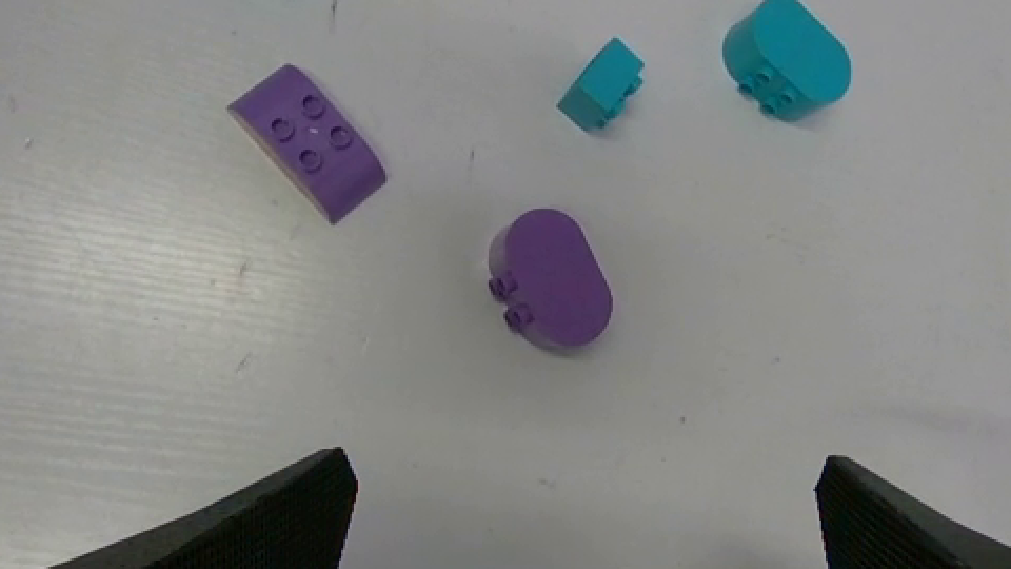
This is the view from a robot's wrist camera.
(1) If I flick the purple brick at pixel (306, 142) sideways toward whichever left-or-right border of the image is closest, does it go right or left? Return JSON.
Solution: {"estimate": "left"}
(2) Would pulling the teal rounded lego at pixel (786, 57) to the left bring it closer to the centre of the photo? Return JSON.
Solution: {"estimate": "yes"}
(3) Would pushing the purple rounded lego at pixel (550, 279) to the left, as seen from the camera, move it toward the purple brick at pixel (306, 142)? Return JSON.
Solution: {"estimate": "yes"}
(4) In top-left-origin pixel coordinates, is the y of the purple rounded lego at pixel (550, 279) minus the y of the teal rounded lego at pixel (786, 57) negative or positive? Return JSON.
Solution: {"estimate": "positive"}
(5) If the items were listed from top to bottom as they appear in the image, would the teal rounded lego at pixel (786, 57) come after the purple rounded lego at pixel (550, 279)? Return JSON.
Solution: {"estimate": "no"}
